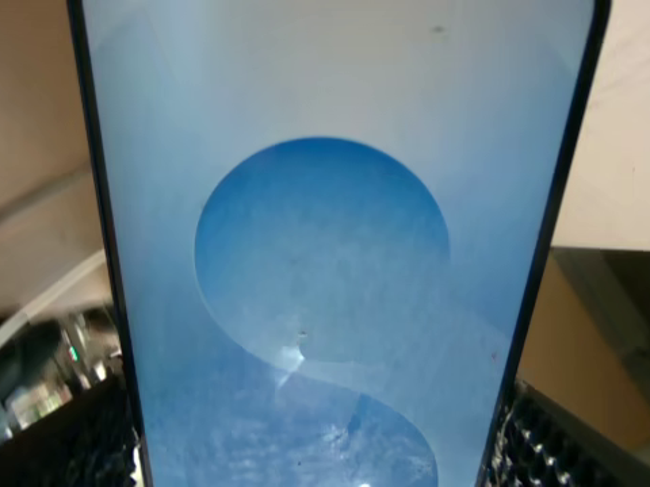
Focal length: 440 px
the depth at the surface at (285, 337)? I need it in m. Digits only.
0.080
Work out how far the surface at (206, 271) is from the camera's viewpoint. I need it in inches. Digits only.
3.0
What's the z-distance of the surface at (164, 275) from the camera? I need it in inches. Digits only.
3.0
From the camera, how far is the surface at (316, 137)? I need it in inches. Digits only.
2.8
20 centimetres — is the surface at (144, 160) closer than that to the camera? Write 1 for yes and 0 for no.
1
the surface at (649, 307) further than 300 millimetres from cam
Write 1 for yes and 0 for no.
1
